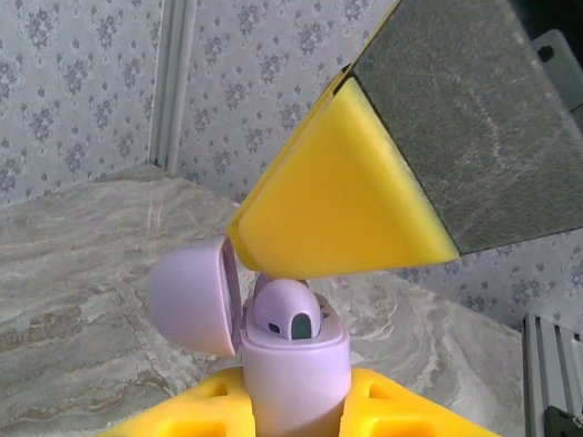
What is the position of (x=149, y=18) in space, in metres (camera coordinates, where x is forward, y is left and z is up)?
(0.746, 0.239, 0.337)

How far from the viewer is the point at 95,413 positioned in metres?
0.367

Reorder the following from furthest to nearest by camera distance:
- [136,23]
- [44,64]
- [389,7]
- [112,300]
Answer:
[136,23]
[389,7]
[44,64]
[112,300]

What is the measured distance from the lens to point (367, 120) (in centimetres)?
7.4

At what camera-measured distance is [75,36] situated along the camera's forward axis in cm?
63.0

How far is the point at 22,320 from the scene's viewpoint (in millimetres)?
435

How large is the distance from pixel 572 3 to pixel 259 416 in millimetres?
98

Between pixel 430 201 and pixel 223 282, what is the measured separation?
0.129 ft

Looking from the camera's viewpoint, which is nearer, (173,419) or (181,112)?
(173,419)

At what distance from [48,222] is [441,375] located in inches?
21.73

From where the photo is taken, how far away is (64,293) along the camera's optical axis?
48.3 centimetres

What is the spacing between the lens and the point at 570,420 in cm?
48.9

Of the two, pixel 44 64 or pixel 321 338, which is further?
pixel 44 64

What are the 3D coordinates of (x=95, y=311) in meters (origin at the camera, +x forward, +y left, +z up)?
(0.471, 0.214, -0.102)

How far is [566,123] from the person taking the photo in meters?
0.075

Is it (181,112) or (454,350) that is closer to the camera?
(454,350)

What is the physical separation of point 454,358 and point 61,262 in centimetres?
50.4

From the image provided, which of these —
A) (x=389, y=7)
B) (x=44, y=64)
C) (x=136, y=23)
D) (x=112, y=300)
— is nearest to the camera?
(x=112, y=300)

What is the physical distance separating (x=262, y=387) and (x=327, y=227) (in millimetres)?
31

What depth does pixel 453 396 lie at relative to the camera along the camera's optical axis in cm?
49.0

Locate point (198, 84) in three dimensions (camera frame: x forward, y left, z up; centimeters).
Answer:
(82.2, 17.2, 25.0)

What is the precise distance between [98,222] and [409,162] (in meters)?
0.626

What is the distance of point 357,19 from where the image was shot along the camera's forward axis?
67.2 cm
